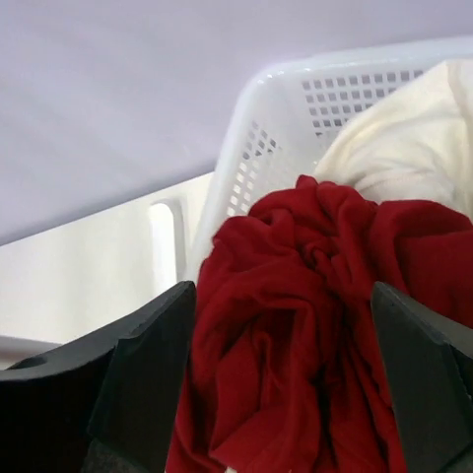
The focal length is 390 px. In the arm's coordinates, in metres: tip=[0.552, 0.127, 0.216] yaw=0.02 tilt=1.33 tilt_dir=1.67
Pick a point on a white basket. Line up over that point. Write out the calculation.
White basket: at (294, 108)
Going straight down, the gripper lands at: (317, 319)
Offset right in the picture ≈ -0.032 m
Offset up in the picture ≈ 0.212 m
Picture right, in the arm's axes = (cos(yaw), sin(yaw)) = (cos(0.02), sin(0.02)) = (1.000, 0.020)
Picture up, in the arm's axes = (-sin(yaw), cos(yaw)) = (-0.020, 1.000)
Move = offset right * picture right + offset up * picture up = -0.032 * (1.000, 0.020) + 0.212 * (-0.020, 1.000) = (-0.036, 0.211) m
Target = tip + move = (0.552, 0.127) + (-0.036, 0.211) = (0.516, 0.338) m
Distance to move = sqrt((-0.036)^2 + 0.211^2) = 0.214 m
Lined up before the move (within 0.02 m)? 0.214 >= 0.02, so no
